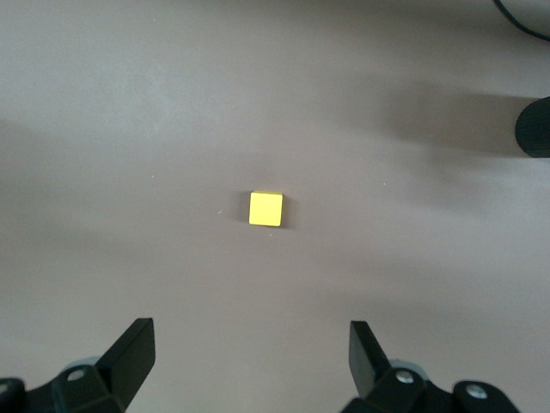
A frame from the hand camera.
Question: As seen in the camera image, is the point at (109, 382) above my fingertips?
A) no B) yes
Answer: A)

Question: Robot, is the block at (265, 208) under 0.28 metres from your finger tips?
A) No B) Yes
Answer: A)

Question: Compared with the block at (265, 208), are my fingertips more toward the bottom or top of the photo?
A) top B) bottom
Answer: B)

